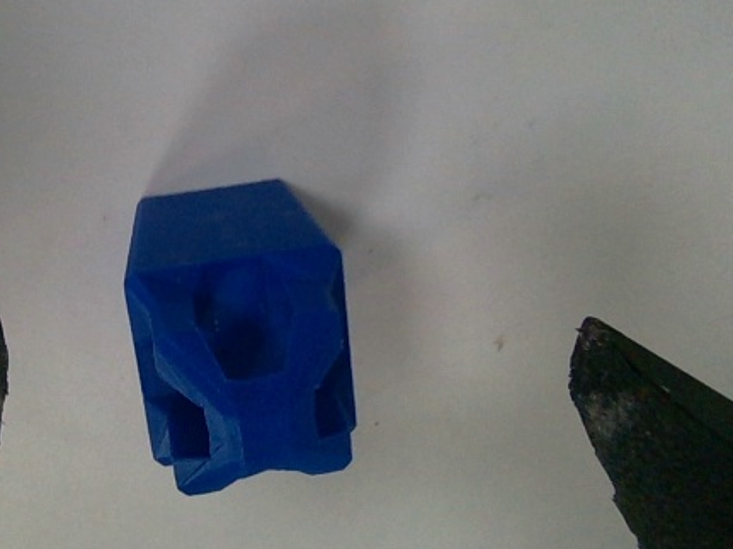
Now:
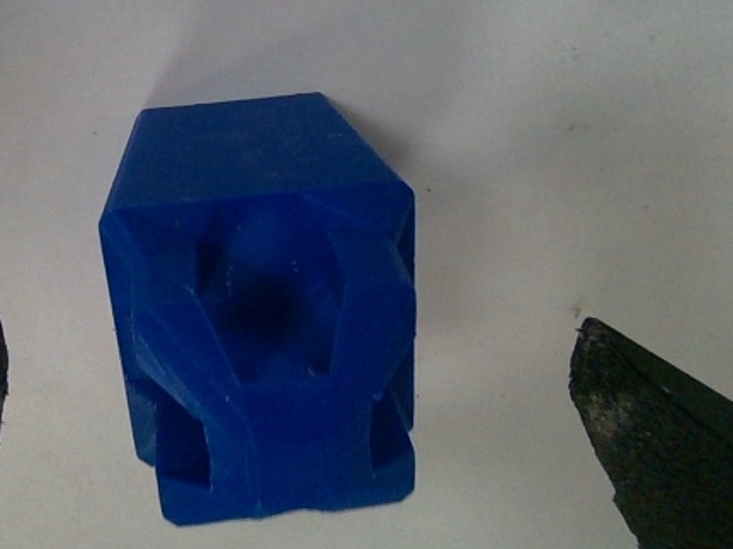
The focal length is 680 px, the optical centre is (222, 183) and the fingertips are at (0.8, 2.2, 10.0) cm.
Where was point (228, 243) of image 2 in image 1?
[215, 294]
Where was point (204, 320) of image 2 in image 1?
[202, 340]
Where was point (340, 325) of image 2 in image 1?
[289, 340]
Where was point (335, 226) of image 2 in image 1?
[288, 278]
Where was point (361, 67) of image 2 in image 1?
[310, 158]
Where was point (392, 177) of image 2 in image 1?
[326, 242]
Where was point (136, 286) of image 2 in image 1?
[153, 323]
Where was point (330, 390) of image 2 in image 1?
[286, 380]
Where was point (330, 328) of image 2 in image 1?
[285, 342]
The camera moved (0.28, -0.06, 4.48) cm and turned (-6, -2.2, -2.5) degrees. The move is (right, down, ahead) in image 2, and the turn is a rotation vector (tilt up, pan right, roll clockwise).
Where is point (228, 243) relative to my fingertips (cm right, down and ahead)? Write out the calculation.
Match in image 1: (215, 294)
Lens distortion: small
Without the rotation = (215, 294) rotated by (6, 2.2, 2.5) degrees = (238, 222)
Parallax in y = 222 - 243 = -21 px
Pixels from centre = 222 - 183 = 39 px
Depth = (focal length · move down - pixels from centre · move ahead) / parallax = (680 · (-0.06) - 39 · 4.48) / (-21) = (-40.8 - 174.72) / (-21) = -215.52 / (-21) = 10.3 cm
Right of the camera = (x - centre x) · depth / focal length = (228 - 222) · 10.3 / 680 = 0.1 cm
Down from the camera = (y - centre y) · depth / focal length = (243 - 183) · 10.3 / 680 = 0.9 cm
From the fingertips = (right, down, depth) - fingertips = (0.1, 0.9, 10.3) - (0.8, 2.2, 10.0) = (-0.7, -1.3, 0.3) cm
Between the fingers? maybe
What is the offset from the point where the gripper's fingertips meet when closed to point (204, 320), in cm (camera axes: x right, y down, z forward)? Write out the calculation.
Match in image 1: (202, 340)
Lens distortion: small
Without the rotation = (202, 340) rotated by (6, 2.2, 2.5) degrees = (223, 266)
Parallax in y = 266 - 320 = -54 px
Pixels from centre = 266 - 183 = 83 px
Depth = (focal length · move down - pixels from centre · move ahead) / parallax = (680 · (-0.06) - 83 · 4.48) / (-54) = (-40.8 - 371.84) / (-54) = -412.64 / (-54) = 7.6 cm
Right of the camera = (x - centre x) · depth / focal length = (204 - 222) · 7.6 / 680 = -0.2 cm
Down from the camera = (y - centre y) · depth / focal length = (320 - 183) · 7.6 / 680 = 1.5 cm
From the fingertips = (right, down, depth) - fingertips = (-0.2, 1.5, 7.6) - (0.8, 2.2, 10.0) = (-1.0, -0.7, -2.4) cm
Between the fingers? maybe
